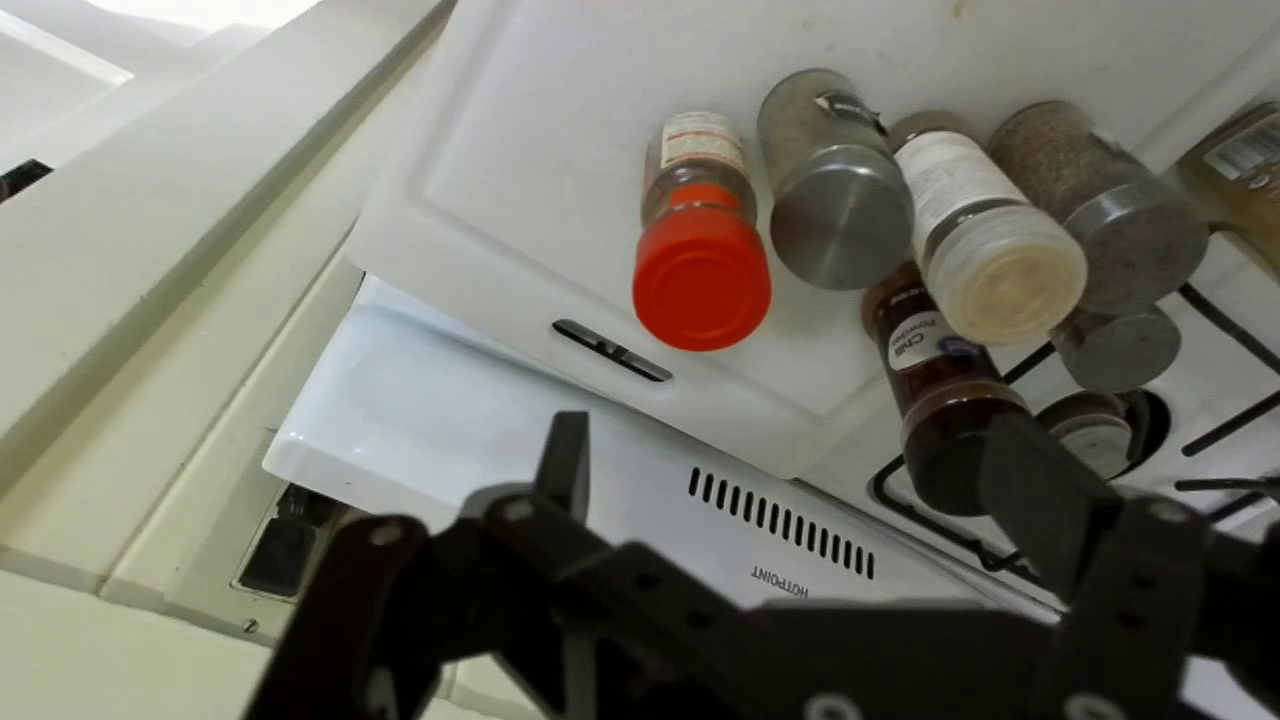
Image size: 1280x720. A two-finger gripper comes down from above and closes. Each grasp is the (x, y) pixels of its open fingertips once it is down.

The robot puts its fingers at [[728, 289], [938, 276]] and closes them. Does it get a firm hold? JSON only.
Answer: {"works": false, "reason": "finger_hits_object"}

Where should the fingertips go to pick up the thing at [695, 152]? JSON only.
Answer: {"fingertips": [[606, 255], [797, 245]]}

